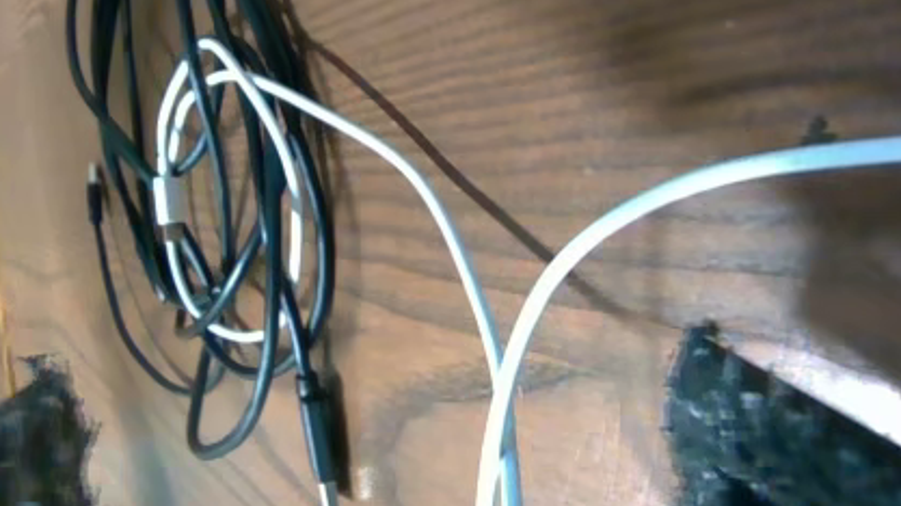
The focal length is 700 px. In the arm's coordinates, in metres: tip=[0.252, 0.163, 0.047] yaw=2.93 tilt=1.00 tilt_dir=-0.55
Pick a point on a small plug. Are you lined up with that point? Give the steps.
Small plug: pixel (314, 403)
Going straight down, the gripper lands at: (628, 324)
Gap right in the picture ~ -0.100 m
Gap up in the picture ~ -0.056 m
Picture right, in the arm's axes = (cos(yaw), sin(yaw)) = (cos(2.93), sin(2.93)) = (-0.978, 0.210)
Picture up, in the arm's axes = (-sin(yaw), cos(yaw)) = (-0.210, -0.978)
Move = gap right * picture right + gap up * picture up = -0.100 * (-0.978, 0.210) + (-0.056) * (-0.210, -0.978) = (0.110, 0.034) m
Target = tip + move = (0.252, 0.163) + (0.110, 0.034) = (0.362, 0.197) m
Length of the move = sqrt(0.110**2 + 0.034**2) = 0.115 m
Lined up (within 0.02 m)? 0.115 >= 0.02, so no
